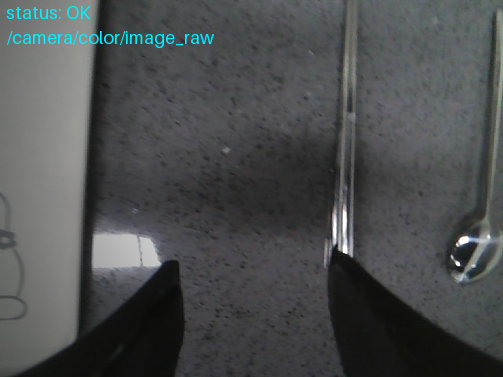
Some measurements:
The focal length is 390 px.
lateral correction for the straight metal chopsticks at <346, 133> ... Right: 6 centimetres
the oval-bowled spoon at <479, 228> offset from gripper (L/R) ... Right: 15 centimetres
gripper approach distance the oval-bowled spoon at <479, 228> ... 13 centimetres
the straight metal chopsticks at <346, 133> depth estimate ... 24 centimetres
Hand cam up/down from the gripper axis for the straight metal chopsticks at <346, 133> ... Up
